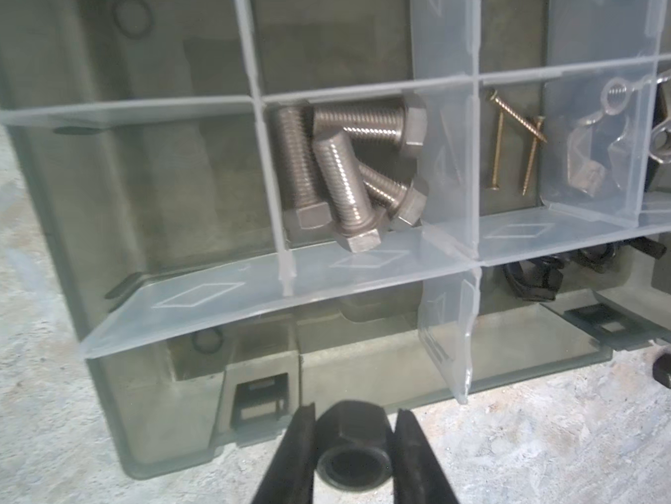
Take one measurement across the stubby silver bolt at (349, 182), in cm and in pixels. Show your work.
Physical size ≈ 5.1 cm
Edge pixels: (336, 128), (367, 250)
Apparent size = √((367 - 336)² + (250 - 128)²) = 126 px
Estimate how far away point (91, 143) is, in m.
0.138
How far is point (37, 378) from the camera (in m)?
0.166
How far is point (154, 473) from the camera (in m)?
0.136
